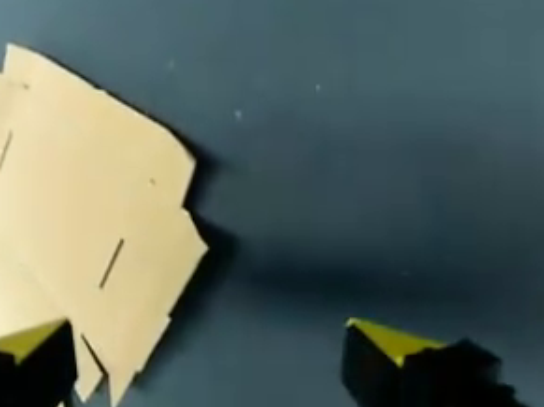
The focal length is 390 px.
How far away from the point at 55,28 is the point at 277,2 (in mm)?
239

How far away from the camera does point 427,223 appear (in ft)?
0.627

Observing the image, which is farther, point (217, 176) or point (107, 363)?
point (107, 363)

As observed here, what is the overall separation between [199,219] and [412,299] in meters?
0.134

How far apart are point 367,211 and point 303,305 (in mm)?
61

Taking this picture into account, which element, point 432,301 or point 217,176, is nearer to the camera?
point 432,301

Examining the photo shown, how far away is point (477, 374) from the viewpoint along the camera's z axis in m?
0.067

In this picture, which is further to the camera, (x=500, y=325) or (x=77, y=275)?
(x=77, y=275)

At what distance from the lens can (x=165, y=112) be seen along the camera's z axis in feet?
0.835

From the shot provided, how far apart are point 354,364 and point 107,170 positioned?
9.06 inches

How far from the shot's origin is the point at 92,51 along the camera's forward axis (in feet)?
0.949

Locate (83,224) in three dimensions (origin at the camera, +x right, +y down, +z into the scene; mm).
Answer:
(-144, 18, 276)

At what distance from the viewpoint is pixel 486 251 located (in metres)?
0.178

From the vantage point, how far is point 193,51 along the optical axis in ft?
0.818

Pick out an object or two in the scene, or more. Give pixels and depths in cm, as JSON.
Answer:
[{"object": "box", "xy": [71, 200], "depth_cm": 28.2}]

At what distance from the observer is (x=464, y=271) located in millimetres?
182

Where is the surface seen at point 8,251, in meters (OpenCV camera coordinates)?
(-0.252, 0.051, 0.316)

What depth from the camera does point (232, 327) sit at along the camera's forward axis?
0.741 feet
